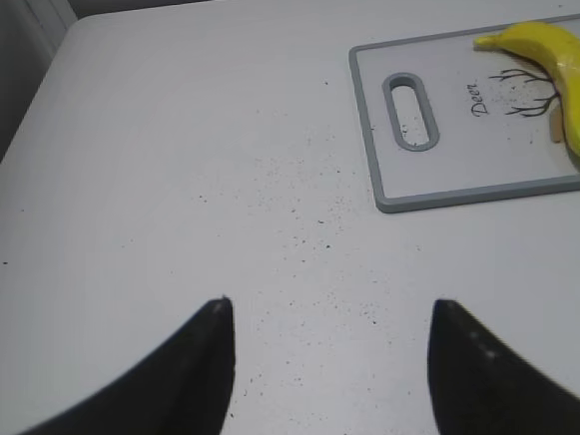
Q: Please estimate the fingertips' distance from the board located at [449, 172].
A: About 32.3 centimetres
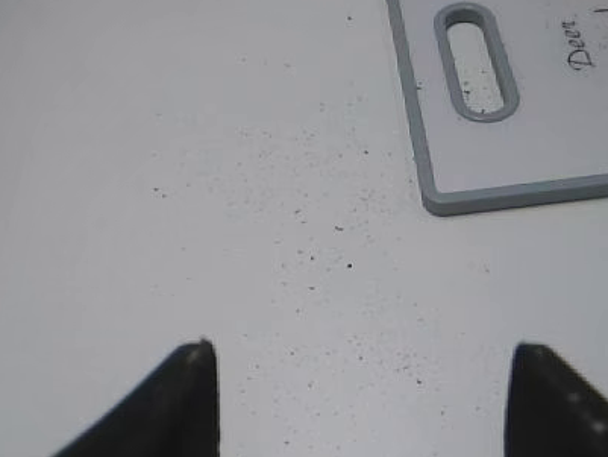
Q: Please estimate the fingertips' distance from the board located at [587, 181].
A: About 31.3 centimetres
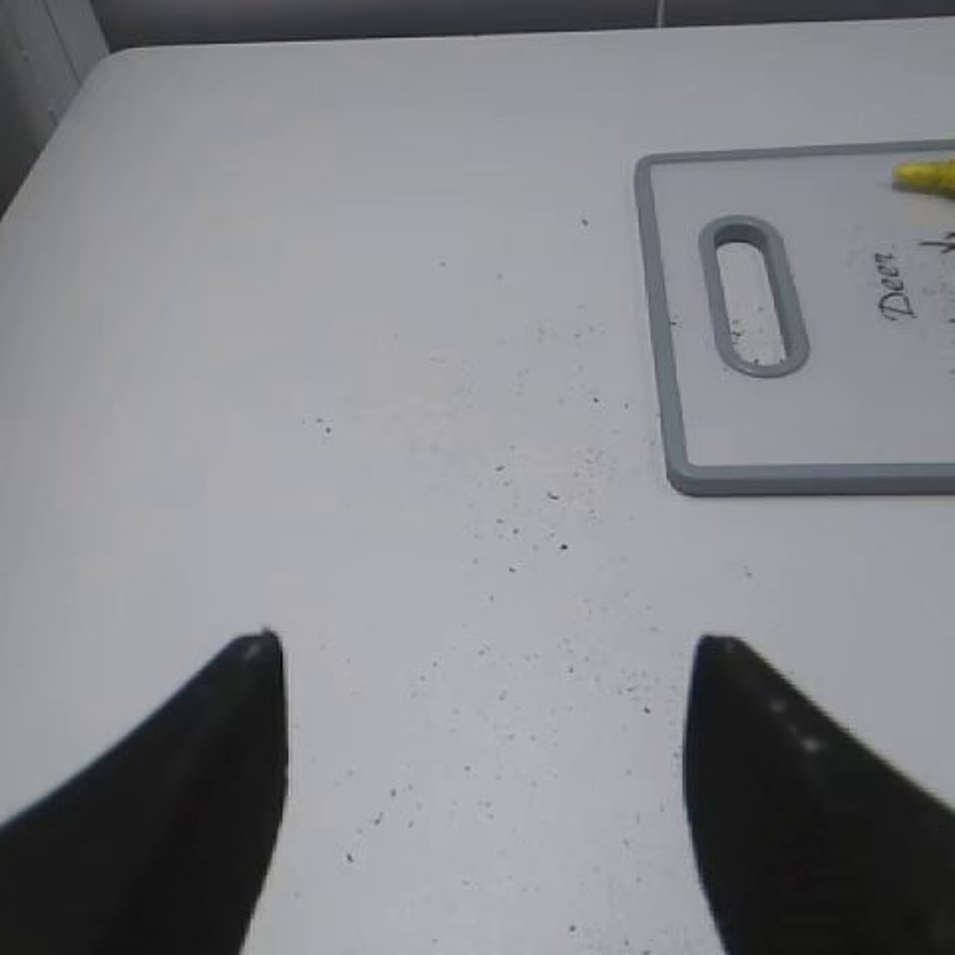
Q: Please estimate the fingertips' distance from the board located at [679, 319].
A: About 36.7 centimetres
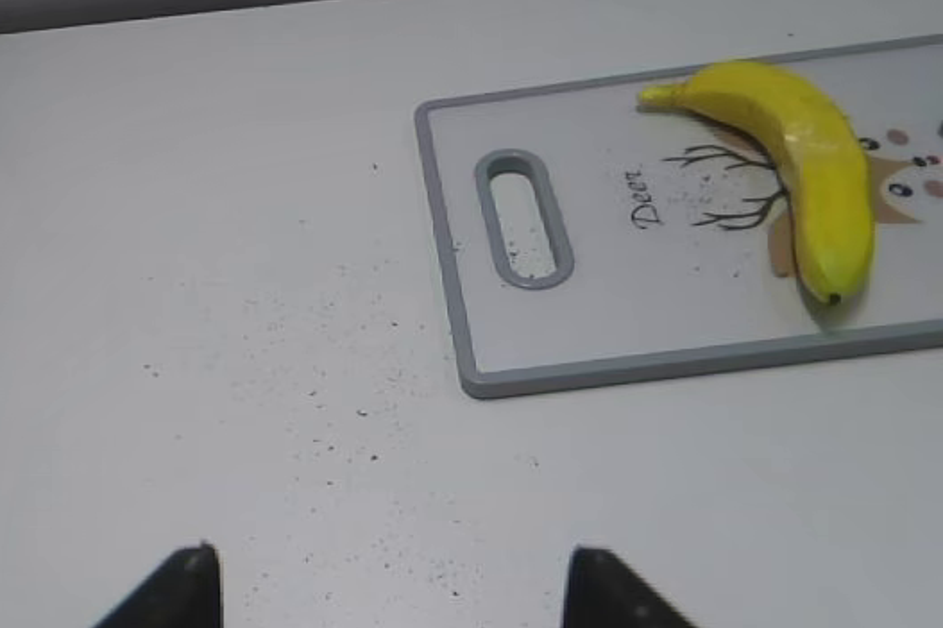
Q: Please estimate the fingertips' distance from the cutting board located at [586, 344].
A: About 31.4 centimetres
